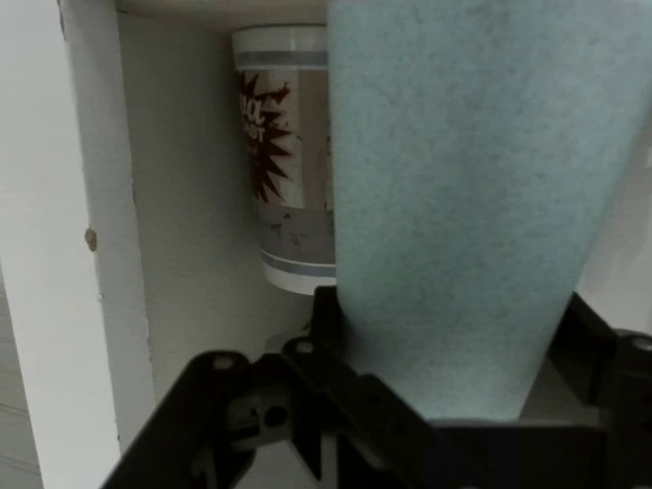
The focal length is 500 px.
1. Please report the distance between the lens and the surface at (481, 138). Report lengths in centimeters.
I'd estimate 10 cm.
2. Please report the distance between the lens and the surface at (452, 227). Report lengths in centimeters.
I'd estimate 11 cm.
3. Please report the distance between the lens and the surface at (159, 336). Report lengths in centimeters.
I'd estimate 19 cm.
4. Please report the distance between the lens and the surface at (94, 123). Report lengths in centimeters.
I'd estimate 15 cm.
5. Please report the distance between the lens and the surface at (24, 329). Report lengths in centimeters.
I'd estimate 17 cm.
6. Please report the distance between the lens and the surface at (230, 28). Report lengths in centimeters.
I'd estimate 21 cm.
